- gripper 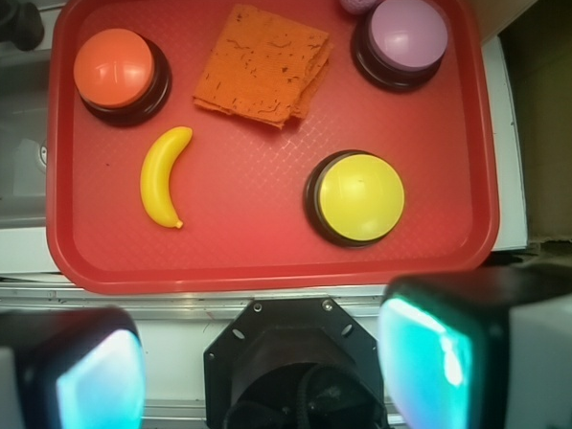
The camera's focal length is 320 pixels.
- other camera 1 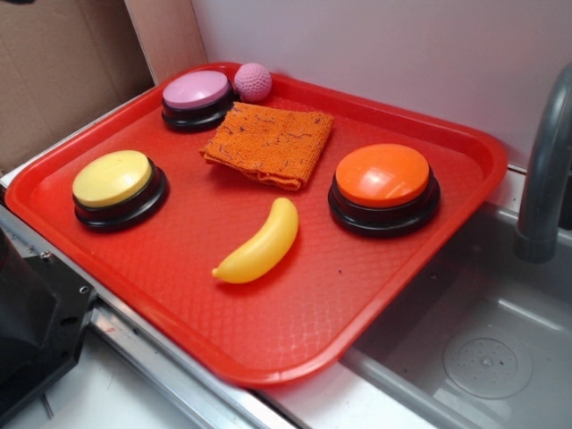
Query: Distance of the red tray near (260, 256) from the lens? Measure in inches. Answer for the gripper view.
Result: ~11.3 inches
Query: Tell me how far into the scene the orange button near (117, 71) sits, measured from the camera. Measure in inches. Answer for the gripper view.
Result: ~10.0 inches
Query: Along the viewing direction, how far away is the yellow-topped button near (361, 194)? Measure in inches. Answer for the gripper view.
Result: ~10.4 inches
